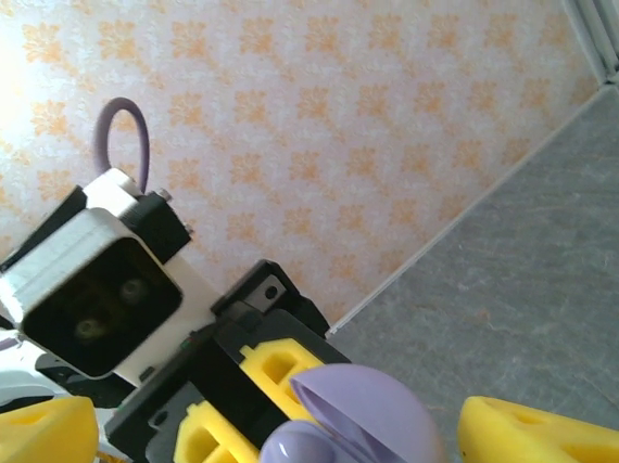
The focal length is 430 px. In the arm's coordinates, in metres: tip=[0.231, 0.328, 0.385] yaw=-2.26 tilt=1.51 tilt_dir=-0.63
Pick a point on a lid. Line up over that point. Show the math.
Lid: pixel (380, 418)
Where the gripper would land: (332, 457)
Gap right in the picture ≈ 0.016 m
Gap up in the picture ≈ -0.001 m
Picture right, in the arm's axes = (cos(yaw), sin(yaw)) = (cos(-2.26), sin(-2.26)) = (-0.636, -0.772)
Picture up, in the arm's axes = (-sin(yaw), cos(yaw)) = (0.772, -0.636)
Move = gap right * picture right + gap up * picture up = 0.016 * (-0.636, -0.772) + (-0.001) * (0.772, -0.636) = (-0.011, -0.012) m
New position = tip + move = (0.231, 0.328) + (-0.011, -0.012) = (0.220, 0.316) m
Distance to move = sqrt((-0.011)^2 + (-0.012)^2) = 0.016 m
Lined up to begin with (within 0.02 m)? 0.016 < 0.02, so yes
